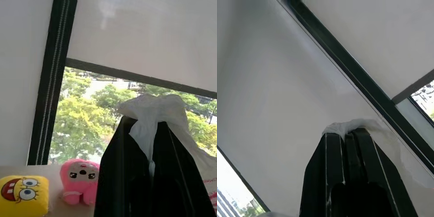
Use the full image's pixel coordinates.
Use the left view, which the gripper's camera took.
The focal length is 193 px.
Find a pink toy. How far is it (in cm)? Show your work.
Pixel: (81, 180)
Opposite edges: (75, 204), (80, 158)
Size in pixels = √((80 − 75)² + (204 − 158)²) = 46 px
True size ≈ 9.7 cm
Depth = focal length × true size / size in pixels = 193 × 9.7 / 46 = 40.7 cm
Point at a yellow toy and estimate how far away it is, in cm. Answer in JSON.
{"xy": [16, 195], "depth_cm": 32.3}
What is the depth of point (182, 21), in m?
0.755
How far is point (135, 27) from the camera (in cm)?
71.2
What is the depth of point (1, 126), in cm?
63.8
